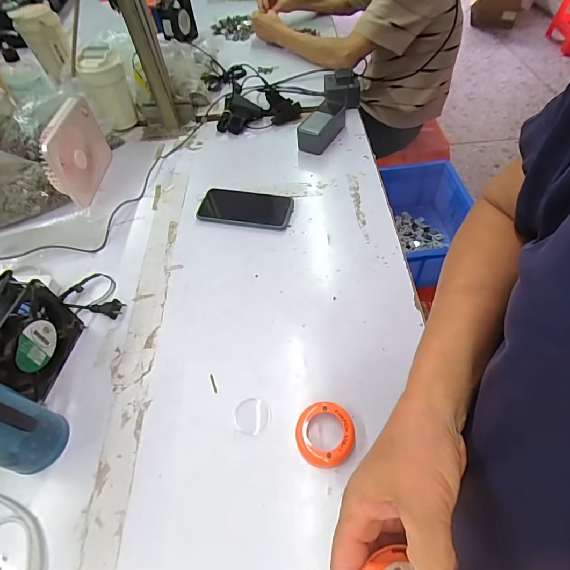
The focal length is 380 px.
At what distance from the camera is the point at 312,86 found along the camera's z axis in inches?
34.56

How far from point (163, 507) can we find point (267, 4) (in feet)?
3.797

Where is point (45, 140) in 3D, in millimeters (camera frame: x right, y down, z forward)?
(-380, -233, 622)

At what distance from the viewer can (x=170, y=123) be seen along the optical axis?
816 mm

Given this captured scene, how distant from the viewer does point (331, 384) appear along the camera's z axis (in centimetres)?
48.6

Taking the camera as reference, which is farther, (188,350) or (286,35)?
(286,35)

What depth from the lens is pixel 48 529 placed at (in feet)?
1.442

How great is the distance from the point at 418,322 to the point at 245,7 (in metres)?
1.321

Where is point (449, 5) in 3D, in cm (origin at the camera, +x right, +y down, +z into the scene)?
(42.6, -72.1, 89.5)

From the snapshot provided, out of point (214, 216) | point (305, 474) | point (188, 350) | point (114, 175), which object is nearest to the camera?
point (305, 474)

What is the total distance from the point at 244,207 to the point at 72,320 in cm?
31.2

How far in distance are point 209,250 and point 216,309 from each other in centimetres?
11.5

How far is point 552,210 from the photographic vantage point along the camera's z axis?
228 millimetres

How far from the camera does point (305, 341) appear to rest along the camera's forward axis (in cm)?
52.2

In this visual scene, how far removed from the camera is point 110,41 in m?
0.848

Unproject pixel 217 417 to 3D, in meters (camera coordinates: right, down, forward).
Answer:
(-0.079, 0.157, 0.481)

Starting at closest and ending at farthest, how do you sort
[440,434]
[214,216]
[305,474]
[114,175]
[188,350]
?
[440,434] → [305,474] → [188,350] → [214,216] → [114,175]

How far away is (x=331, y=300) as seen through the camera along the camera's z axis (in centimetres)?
55.4

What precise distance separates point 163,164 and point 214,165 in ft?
0.346

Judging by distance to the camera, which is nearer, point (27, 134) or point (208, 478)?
point (208, 478)

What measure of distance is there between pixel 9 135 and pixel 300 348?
692mm

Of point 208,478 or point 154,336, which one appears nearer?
point 208,478

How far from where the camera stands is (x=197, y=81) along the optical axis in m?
0.830
